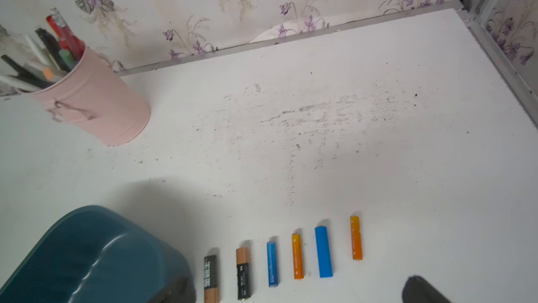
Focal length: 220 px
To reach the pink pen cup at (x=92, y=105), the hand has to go left.
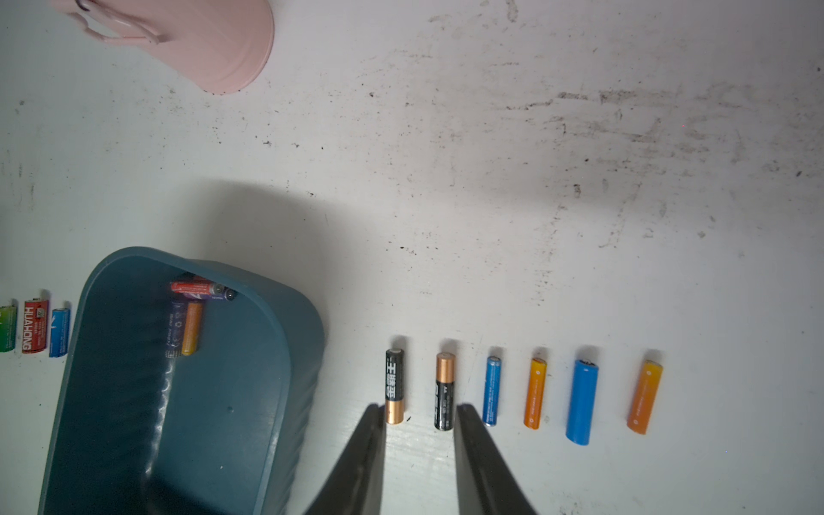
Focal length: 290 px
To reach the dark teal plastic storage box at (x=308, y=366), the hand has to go left.
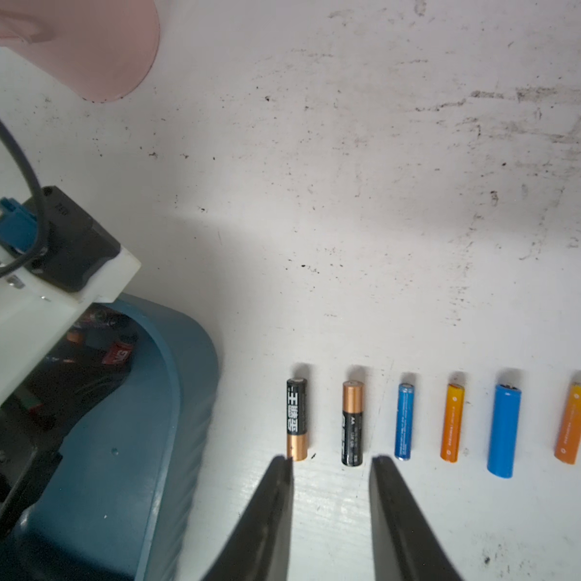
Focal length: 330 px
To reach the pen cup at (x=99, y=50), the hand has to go left.
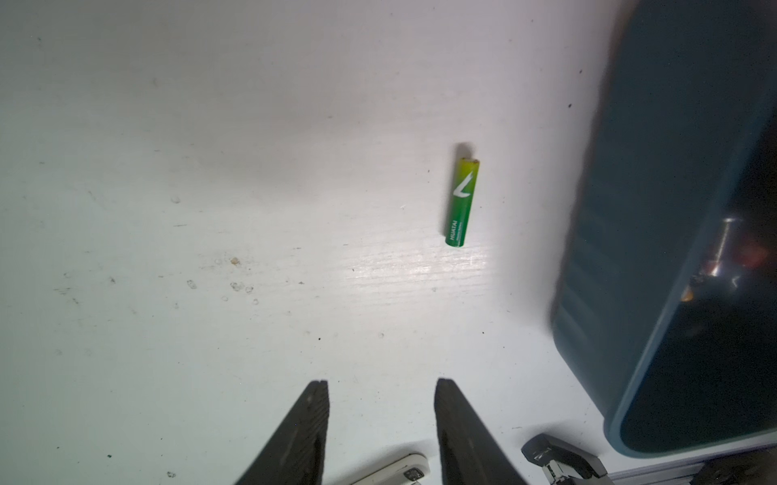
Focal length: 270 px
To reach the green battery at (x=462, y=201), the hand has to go right.
